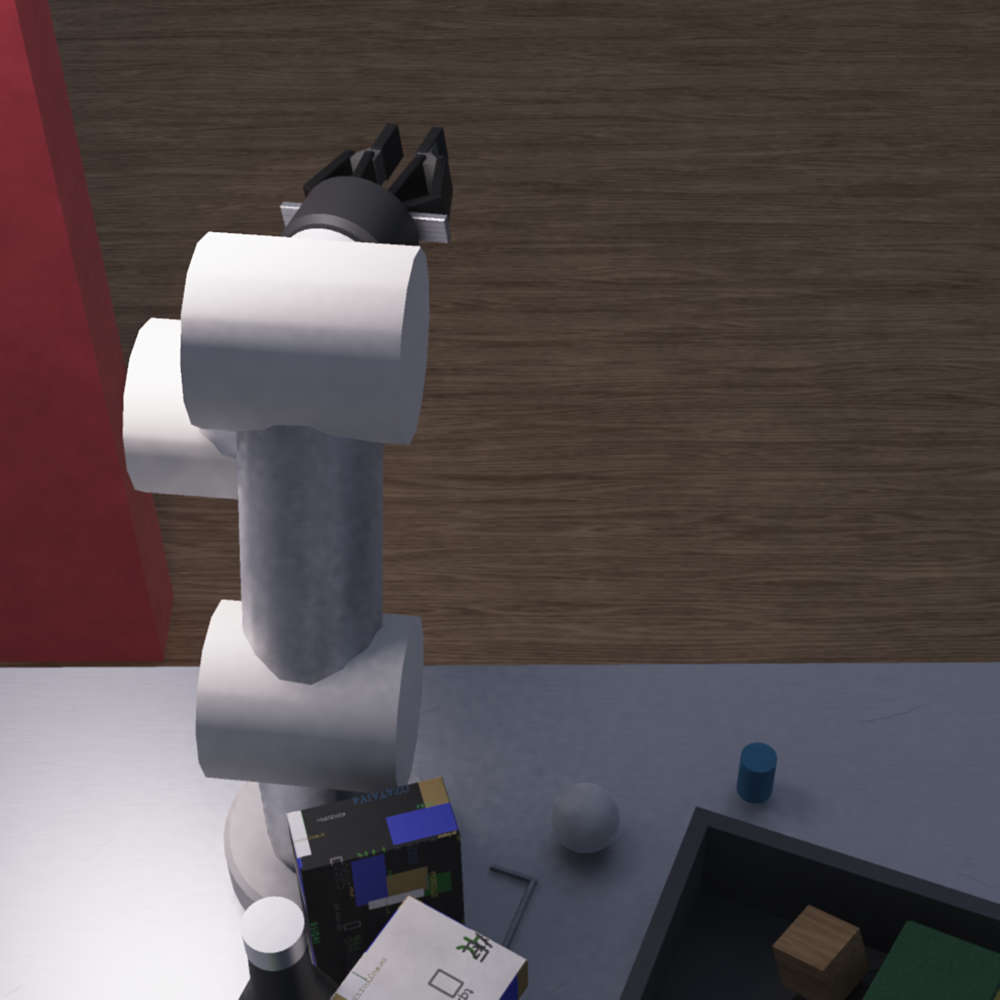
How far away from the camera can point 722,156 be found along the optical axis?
10.059ft

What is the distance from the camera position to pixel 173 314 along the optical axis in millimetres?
2834

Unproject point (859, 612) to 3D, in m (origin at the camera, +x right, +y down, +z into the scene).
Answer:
(0.447, 0.140, 2.444)

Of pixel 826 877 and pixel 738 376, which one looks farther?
pixel 738 376

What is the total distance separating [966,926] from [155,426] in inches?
21.14

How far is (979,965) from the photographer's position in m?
1.070

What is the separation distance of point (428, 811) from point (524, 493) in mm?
1568

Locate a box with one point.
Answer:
(373,867)

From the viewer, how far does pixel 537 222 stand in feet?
9.723

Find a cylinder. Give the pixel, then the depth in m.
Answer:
[756, 772], 1.218 m

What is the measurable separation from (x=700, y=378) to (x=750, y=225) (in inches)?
13.53

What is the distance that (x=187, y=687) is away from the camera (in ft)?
4.303

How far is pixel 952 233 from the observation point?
293.3 cm

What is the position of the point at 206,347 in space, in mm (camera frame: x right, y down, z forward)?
(-144, -75, 961)

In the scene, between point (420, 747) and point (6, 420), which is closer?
point (420, 747)

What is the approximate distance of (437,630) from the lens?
243.3 cm

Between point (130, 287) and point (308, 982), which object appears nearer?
point (308, 982)

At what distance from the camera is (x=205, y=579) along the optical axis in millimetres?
2494

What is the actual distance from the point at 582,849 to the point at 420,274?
1.296 ft
